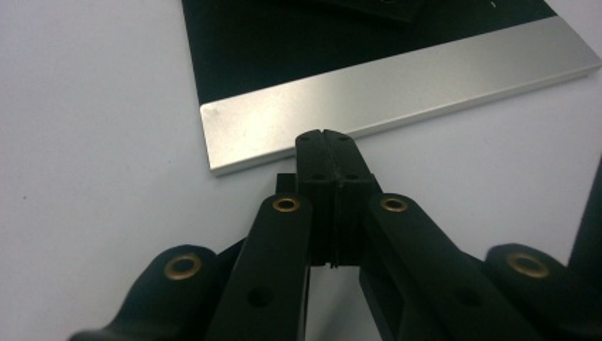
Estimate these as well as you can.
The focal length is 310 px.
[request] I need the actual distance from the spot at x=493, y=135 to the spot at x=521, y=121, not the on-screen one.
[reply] Around 15 mm
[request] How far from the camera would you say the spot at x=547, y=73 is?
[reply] Around 130 mm
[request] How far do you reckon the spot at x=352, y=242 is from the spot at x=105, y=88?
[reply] Around 123 mm
